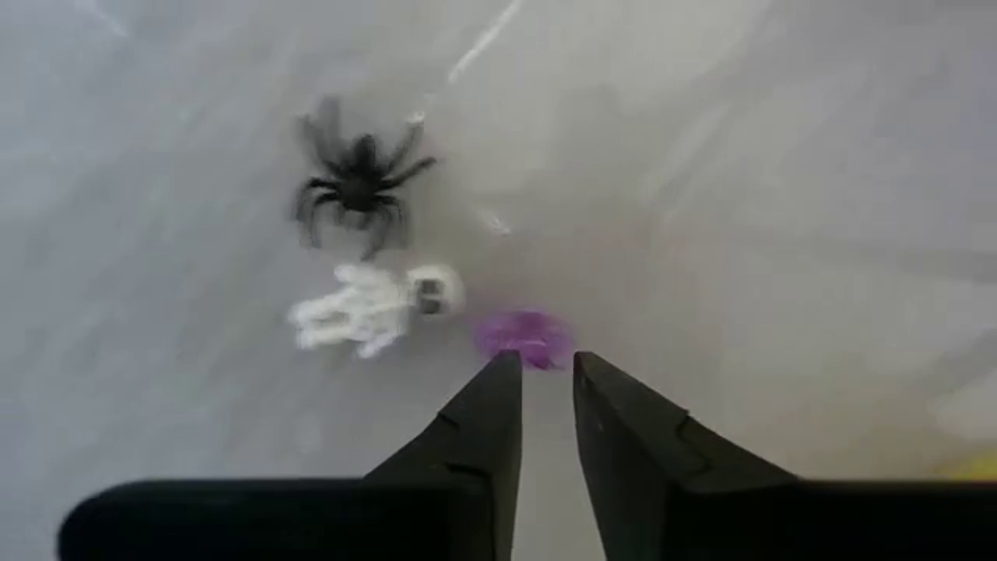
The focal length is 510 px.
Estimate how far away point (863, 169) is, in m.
0.136
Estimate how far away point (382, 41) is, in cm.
10.5
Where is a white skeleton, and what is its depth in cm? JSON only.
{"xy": [362, 314], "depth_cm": 10.4}
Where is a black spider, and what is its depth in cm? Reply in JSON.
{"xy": [359, 178], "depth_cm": 10.6}
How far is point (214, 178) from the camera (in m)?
0.102
